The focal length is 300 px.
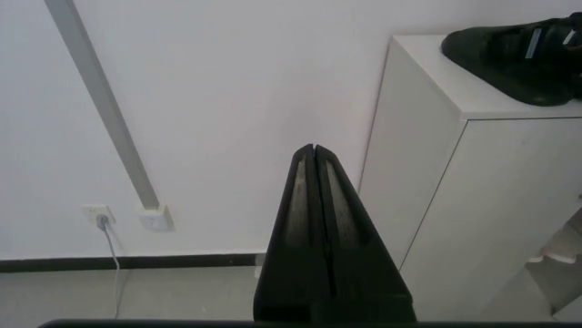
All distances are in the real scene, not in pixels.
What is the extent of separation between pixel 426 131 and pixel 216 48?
0.41 m

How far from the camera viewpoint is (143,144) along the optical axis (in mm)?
707

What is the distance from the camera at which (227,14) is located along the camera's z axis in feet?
1.78

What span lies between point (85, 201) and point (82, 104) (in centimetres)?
32.0

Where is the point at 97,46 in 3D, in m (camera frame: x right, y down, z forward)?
(-0.369, -0.238, 0.570)

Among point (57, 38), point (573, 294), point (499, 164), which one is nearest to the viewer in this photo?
point (499, 164)

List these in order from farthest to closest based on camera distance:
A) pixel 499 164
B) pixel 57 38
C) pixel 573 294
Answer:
pixel 573 294 → pixel 57 38 → pixel 499 164

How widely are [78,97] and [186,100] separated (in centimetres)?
22.6

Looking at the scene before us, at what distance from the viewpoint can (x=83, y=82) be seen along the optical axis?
603mm

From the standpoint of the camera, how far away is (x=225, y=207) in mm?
854

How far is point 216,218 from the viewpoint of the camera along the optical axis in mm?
885

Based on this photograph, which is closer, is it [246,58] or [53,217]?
[246,58]

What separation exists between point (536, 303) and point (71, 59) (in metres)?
1.29

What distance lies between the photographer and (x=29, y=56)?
57.3 cm

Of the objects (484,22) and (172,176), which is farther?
(172,176)

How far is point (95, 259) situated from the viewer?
0.99 m

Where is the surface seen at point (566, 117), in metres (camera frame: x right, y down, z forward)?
(0.333, -0.062, 0.347)

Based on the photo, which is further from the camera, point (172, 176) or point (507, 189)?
point (172, 176)

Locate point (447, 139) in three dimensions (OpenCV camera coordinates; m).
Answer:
(0.201, -0.037, 0.369)

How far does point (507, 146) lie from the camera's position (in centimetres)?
36.8

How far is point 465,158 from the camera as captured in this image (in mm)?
373

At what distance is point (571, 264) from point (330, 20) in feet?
2.75

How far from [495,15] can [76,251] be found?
51.11 inches
